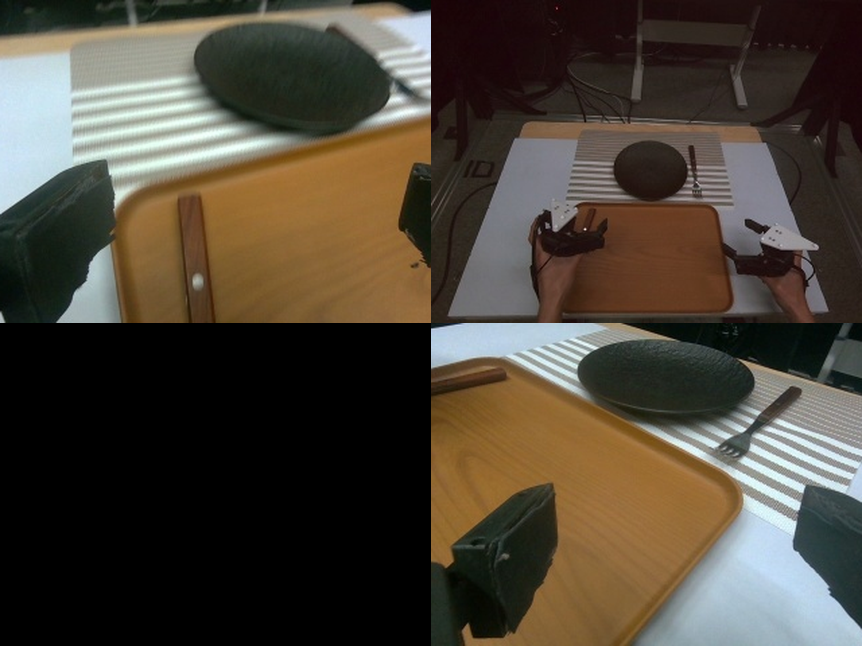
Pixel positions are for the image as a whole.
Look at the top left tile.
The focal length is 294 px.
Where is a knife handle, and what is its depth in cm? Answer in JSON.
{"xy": [196, 263], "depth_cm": 17.2}
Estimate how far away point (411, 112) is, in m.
0.307
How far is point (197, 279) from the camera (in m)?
0.166
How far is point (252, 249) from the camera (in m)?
0.189
